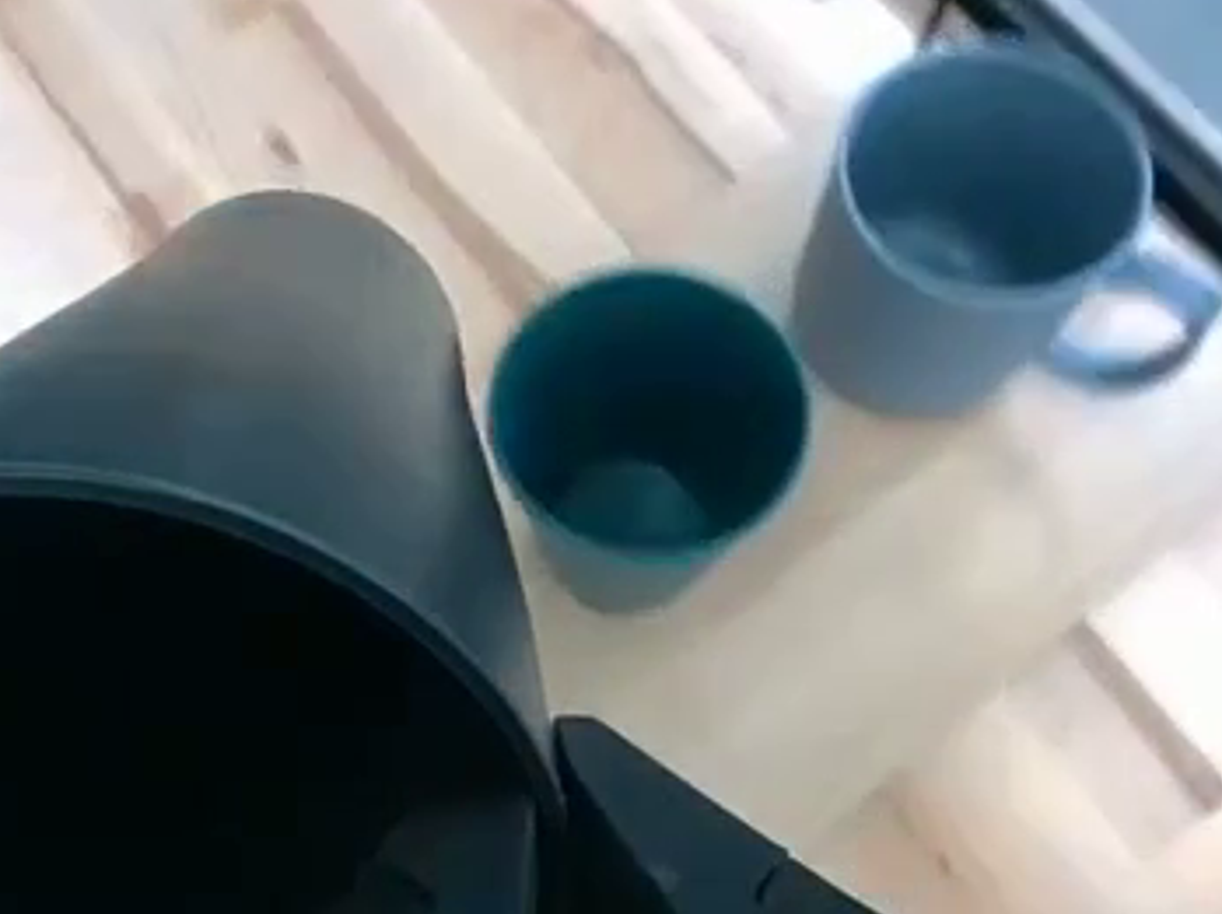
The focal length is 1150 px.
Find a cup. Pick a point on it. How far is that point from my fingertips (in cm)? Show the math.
Where the fingertips would meet: pixel (571, 760), depth ≈ 10.9 cm
Cup: pixel (982, 215), depth ≈ 38.2 cm
Ahead = object depth - fingertip depth = 38.2 - 10.9 = 27.3 cm
Right of the fingertips ≈ 16.5 cm
Down from the fingertips ≈ -13.6 cm
Distance = sqrt(ahead^2 + right^2 + down^2) = sqrt(27.3^2 + 16.5^2 + (-13.6)^2) = 34.7 cm
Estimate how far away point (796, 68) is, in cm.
49.4
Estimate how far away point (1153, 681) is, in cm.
40.9
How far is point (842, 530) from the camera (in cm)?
39.0
